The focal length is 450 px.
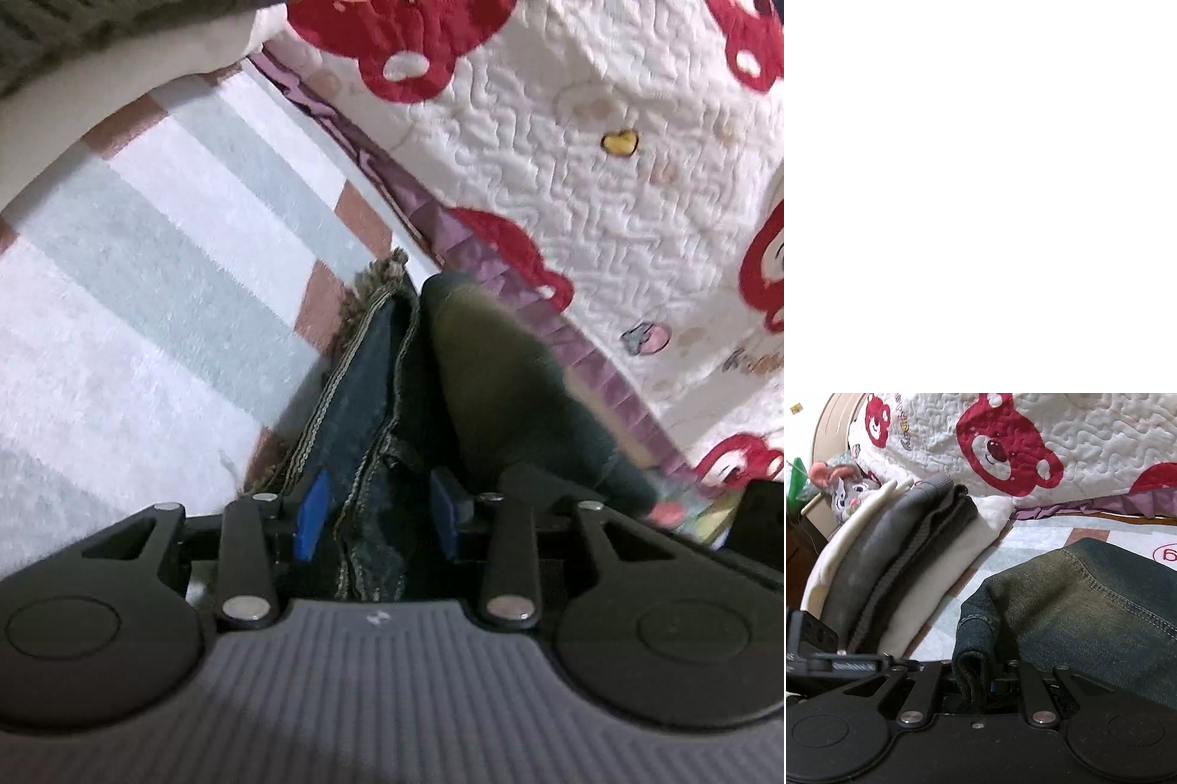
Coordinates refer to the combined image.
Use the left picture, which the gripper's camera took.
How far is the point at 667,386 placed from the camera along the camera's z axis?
59.1cm

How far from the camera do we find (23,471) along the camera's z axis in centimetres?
9.9

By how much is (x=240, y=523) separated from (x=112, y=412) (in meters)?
0.08

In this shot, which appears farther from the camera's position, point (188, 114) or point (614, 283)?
point (614, 283)

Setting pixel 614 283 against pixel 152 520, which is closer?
pixel 152 520

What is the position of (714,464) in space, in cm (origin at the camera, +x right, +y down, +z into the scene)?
(61.3, 14.6, 68.8)

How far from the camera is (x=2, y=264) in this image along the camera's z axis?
10.5 centimetres

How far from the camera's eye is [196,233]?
19.3 cm

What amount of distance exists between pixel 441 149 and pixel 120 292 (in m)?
0.34

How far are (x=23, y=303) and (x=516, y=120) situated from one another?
0.41 metres

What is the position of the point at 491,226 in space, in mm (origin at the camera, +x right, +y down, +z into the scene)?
(105, -171, 440)

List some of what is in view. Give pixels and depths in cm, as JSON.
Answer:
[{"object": "pale striped blanket", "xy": [99, 314], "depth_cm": 13.9}]

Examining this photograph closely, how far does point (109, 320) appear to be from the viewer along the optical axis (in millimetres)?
142

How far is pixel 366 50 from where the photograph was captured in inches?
12.08

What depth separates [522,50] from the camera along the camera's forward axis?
0.30 m

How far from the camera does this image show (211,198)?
0.21 m

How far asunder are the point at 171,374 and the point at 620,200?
17.80 inches

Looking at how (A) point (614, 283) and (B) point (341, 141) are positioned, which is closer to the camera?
(B) point (341, 141)
